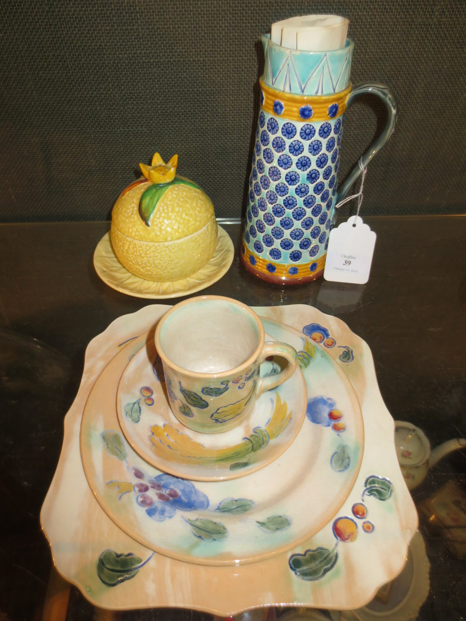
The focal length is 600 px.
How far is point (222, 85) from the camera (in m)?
0.525
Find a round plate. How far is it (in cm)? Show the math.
Position in the image: (242, 500)
Endpoints: (95, 495), (361, 451)
Size in the image = √((361 - 95)² + (495 - 451)²) = 270 px
Real size ≈ 16.7 cm
Depth = focal length × real size / size in the image = 600 × 16.7 / 270 = 37.1 cm
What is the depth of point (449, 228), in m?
0.601
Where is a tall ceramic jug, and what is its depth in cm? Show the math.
Position in the image: (300, 160)
Endpoints: (278, 282), (320, 51)
Size in the image = √((320 - 278)² + (282 - 51)²) = 235 px
Real size ≈ 18.0 cm
Depth = focal length × real size / size in the image = 600 × 18.0 / 235 = 46.0 cm
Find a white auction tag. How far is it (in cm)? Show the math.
Position in the image: (350, 252)
Endpoints: (343, 282), (359, 216)
Size in the image = √((359 - 343)² + (282 - 216)²) = 68 px
Real size ≈ 5.9 cm
Depth = focal length × real size / size in the image = 600 × 5.9 / 68 = 52.1 cm
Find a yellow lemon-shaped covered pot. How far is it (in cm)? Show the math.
Position in the image: (163, 224)
Endpoints: (157, 153), (167, 280)
Size in the image = √((167 - 157)² + (280 - 153)²) = 127 px
Real size ≈ 10.2 cm
Depth = focal length × real size / size in the image = 600 × 10.2 / 127 = 48.2 cm
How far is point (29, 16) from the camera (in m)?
0.488
